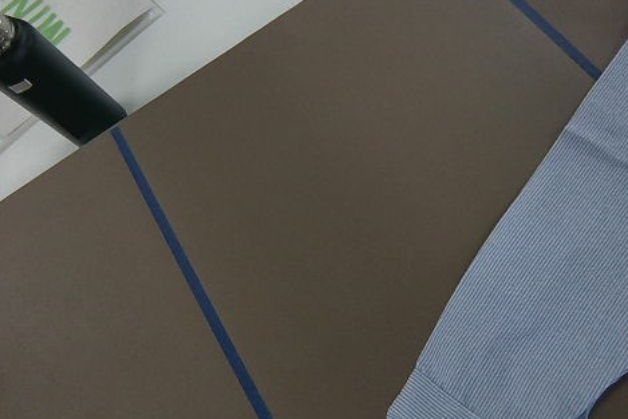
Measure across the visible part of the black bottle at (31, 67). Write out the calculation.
Real size ~ 6.4 cm
Endpoints: (10, 97), (50, 44)
Size in pixels = sqrt((50 - 10)**2 + (97 - 44)**2) = 66 px
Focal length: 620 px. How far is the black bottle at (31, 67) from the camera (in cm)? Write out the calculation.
Distance = focal length * real size / size in pixels = 620 * 6.4 / 66 = 60.1 cm
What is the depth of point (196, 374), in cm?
52.3
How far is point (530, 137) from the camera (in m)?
0.549
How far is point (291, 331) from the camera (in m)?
0.522
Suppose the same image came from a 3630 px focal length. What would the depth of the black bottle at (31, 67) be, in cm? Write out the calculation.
Distance = focal length * real size / size in pixels = 3630 * 6.4 / 66 = 352.0 cm
